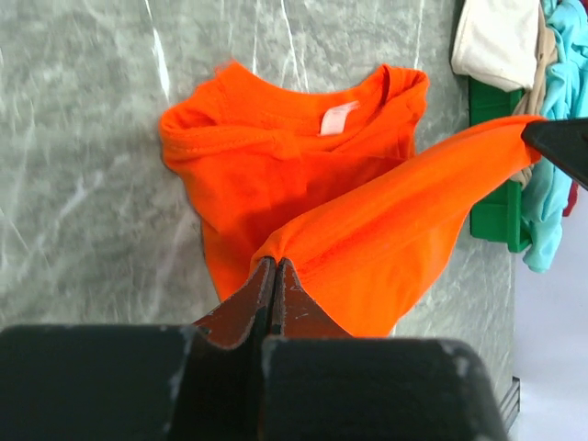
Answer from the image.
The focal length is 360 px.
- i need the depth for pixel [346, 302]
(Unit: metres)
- I'd say 0.265 m.
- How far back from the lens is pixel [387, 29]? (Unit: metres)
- 0.324 m from the camera.
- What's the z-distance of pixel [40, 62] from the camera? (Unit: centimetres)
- The depth is 15.1 cm.
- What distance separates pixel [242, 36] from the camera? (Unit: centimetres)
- Approximately 21.8 cm.
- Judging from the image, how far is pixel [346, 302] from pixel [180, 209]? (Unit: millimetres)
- Roughly 138 mm in a straight line.
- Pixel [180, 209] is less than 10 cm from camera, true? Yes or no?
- no
